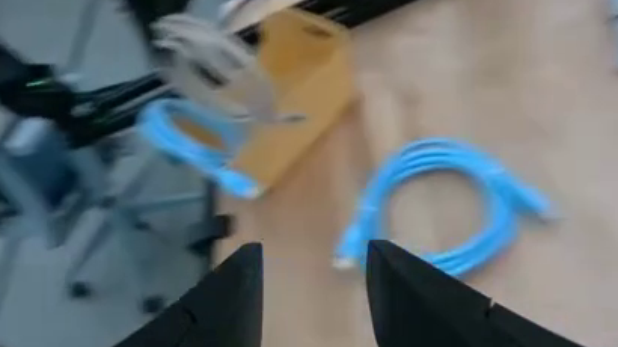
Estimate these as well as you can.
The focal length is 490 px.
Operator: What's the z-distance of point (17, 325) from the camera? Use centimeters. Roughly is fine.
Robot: 176 cm
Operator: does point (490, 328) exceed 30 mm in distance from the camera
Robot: yes
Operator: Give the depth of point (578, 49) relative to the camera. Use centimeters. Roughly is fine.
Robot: 47 cm
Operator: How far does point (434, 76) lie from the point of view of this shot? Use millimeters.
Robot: 521 mm
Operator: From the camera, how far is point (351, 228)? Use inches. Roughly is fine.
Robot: 17 in
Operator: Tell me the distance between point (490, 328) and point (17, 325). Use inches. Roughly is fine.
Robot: 84 in
